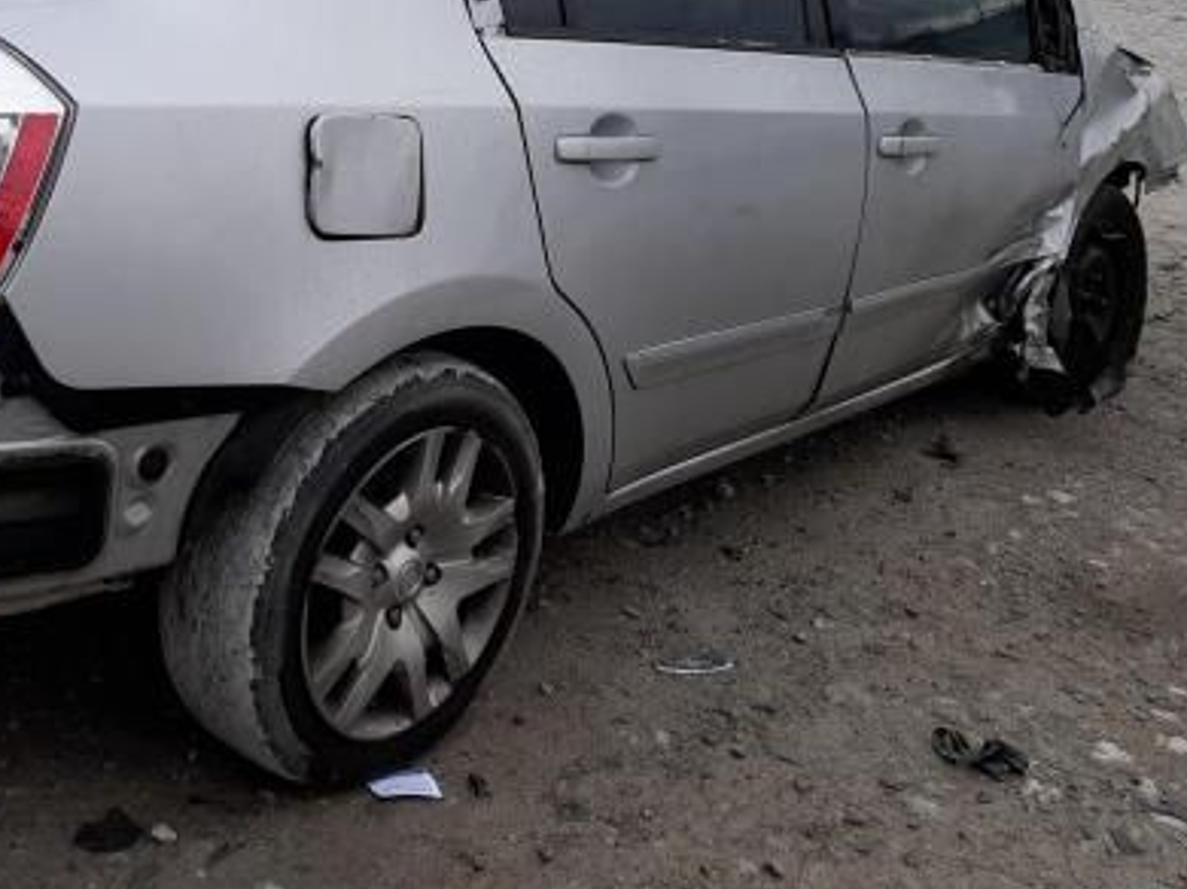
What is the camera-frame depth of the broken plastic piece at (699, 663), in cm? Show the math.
Edges: (654, 671), (735, 660)
Actual size across the line of sight ~ 15.3 cm
Apparent size = sqrt((735 - 654)**2 + (671 - 660)**2) = 82 px
Focal length ~ 1720 px
Distance = focal length * actual size / apparent size = 1720 * 15.3 / 82 = 320.9 cm
